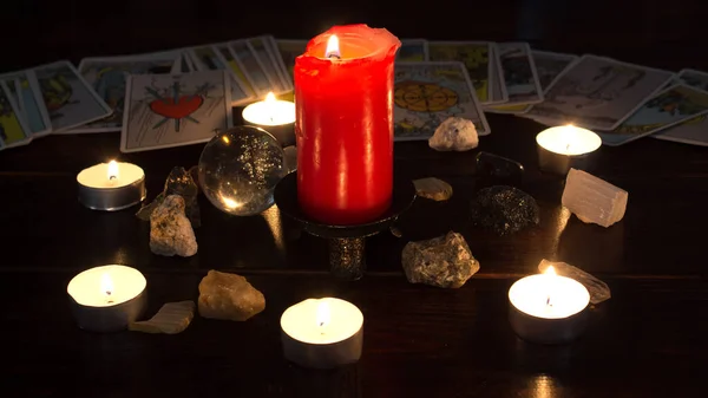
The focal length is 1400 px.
How far back from the lens is the tarot card at (598,92)? (Unit: millimetres) around 979 mm
How far back from the lens is the metal candle holder? (Unit: millimetres) around 662 mm
How far back from the lens is the red pillar candle at (346,124)? (Unit: millimetres) around 649 mm
How far back from the lens is the surface at (402,84)? (Unit: millimetres) around 980 mm
How far back from the lens is the card with red heart illustration at (175,110)? (Unit: millimetres) around 937 mm
How far back from the lens is the glass crystal ball? (Unit: millimetres) around 761 mm
Q: distance between the tarot card at (598,92) and the tea light candle at (322,333)? (Unit: millimetres) around 388 mm
